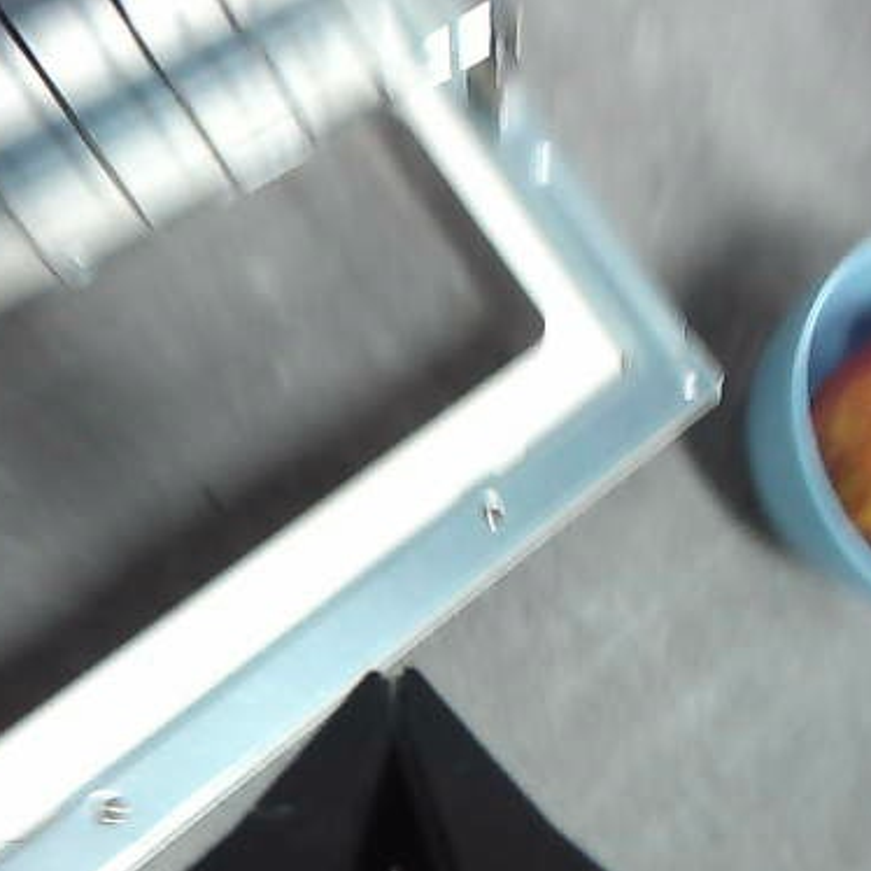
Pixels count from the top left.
How far is the bowl at x=785, y=432 laterally from where the fingertips are?
0.116 m to the right
Estimate how much forward motion is left before the fingertips come level with the bowl at x=785, y=432.
0.192 m
